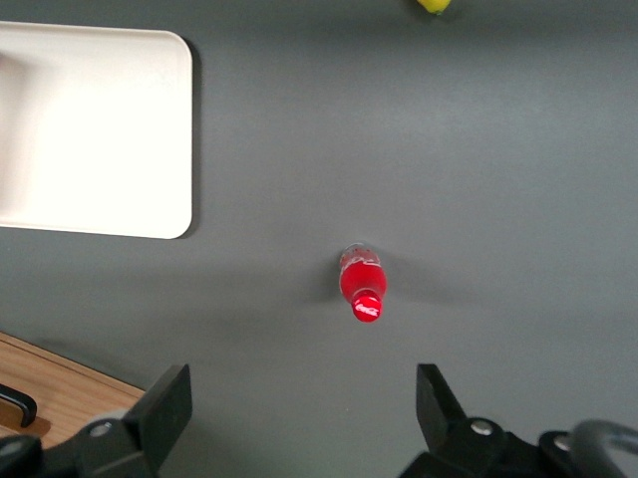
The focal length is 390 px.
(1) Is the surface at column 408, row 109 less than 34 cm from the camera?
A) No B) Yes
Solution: A) No
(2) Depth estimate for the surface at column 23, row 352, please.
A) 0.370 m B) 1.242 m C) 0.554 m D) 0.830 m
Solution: C) 0.554 m
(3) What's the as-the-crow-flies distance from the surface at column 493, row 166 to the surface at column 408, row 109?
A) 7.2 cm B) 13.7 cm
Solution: B) 13.7 cm
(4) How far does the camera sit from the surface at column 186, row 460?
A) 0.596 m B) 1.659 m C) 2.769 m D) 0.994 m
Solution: A) 0.596 m
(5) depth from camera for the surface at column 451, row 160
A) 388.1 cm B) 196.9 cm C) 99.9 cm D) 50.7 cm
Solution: D) 50.7 cm
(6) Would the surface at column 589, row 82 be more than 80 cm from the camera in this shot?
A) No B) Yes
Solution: A) No
